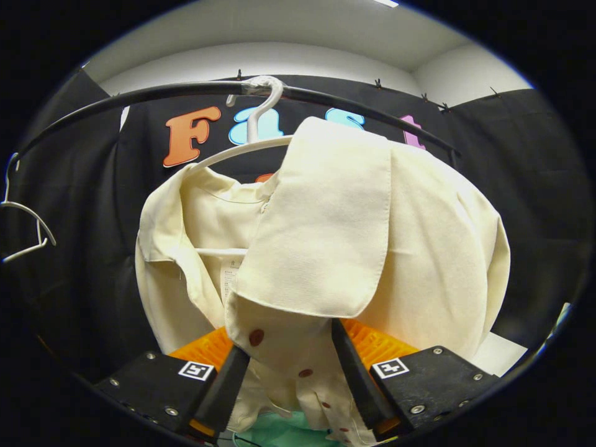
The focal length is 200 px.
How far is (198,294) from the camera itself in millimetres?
119

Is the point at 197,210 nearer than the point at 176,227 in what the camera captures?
No

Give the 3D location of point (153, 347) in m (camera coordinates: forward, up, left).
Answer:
(0.641, -0.756, 0.772)

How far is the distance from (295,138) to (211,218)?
4.97 inches

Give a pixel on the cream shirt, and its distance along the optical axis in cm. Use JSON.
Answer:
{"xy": [326, 236], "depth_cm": 10.1}

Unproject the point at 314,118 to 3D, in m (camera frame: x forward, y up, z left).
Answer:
(0.136, 0.093, -0.014)

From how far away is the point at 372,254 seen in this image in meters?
0.10

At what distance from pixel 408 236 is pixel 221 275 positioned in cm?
15.9

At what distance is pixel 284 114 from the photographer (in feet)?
2.67

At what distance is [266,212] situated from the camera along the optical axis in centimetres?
10.4

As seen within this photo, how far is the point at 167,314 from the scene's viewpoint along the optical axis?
16.7 centimetres

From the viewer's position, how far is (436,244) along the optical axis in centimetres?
9.5

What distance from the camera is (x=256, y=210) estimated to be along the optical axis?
19.7 centimetres

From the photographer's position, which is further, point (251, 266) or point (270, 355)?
point (270, 355)

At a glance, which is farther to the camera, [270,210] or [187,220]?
[187,220]

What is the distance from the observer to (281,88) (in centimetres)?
14.9

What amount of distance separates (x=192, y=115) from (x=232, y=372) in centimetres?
109.9

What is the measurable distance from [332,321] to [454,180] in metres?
0.14
